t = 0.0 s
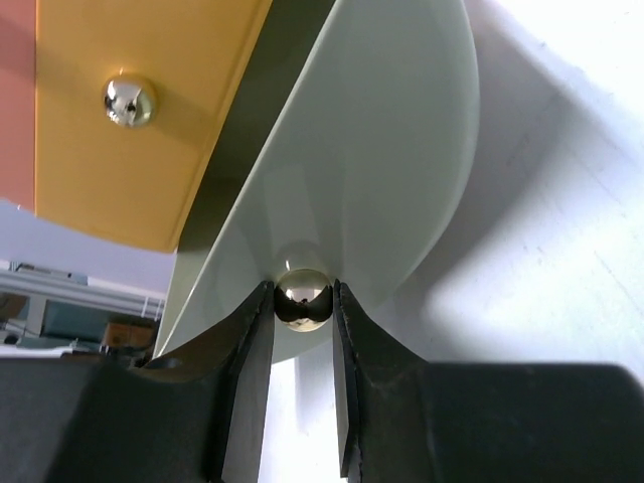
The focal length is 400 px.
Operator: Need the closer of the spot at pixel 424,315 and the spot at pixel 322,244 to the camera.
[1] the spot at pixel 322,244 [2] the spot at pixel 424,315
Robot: [1] the spot at pixel 322,244
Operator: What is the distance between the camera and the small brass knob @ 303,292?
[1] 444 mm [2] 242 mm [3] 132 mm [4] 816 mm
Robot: [3] 132 mm
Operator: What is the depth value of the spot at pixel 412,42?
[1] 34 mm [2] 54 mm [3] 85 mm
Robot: [3] 85 mm
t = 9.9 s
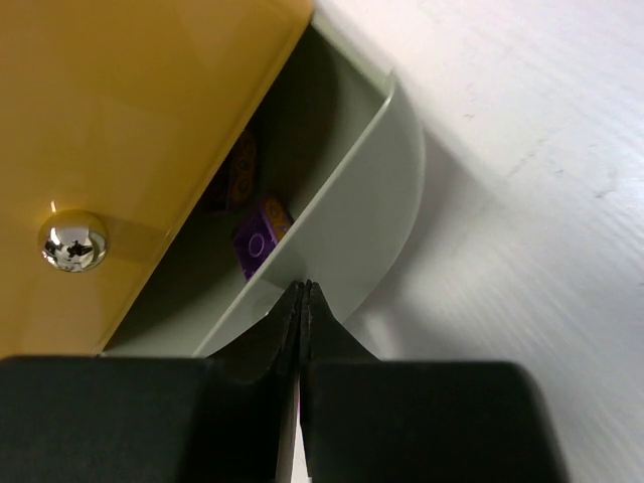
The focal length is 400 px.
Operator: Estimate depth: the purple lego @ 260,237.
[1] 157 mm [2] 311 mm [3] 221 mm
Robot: [3] 221 mm
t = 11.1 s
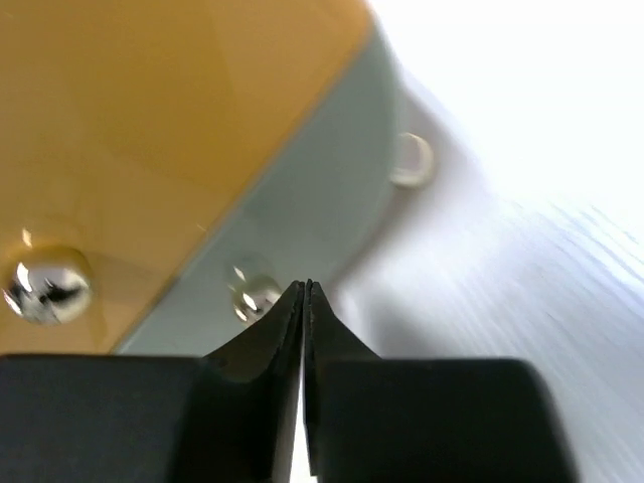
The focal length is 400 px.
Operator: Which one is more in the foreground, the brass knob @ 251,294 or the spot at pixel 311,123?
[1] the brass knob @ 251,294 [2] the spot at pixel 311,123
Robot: [2] the spot at pixel 311,123
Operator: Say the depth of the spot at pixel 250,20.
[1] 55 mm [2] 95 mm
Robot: [2] 95 mm
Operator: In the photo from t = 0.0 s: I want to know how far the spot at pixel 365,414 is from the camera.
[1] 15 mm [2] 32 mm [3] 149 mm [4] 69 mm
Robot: [4] 69 mm
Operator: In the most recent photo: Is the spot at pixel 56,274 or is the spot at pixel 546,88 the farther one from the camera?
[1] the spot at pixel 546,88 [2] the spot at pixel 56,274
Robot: [1] the spot at pixel 546,88
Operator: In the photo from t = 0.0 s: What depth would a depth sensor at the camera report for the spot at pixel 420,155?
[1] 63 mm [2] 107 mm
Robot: [2] 107 mm
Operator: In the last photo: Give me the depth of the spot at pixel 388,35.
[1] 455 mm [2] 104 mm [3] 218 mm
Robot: [3] 218 mm
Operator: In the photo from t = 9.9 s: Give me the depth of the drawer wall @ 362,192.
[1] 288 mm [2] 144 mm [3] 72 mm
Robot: [2] 144 mm
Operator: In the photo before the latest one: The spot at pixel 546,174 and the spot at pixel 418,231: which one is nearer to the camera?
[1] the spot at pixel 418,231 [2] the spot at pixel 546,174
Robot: [2] the spot at pixel 546,174
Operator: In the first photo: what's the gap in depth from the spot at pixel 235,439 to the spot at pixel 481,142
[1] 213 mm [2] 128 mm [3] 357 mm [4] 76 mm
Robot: [4] 76 mm
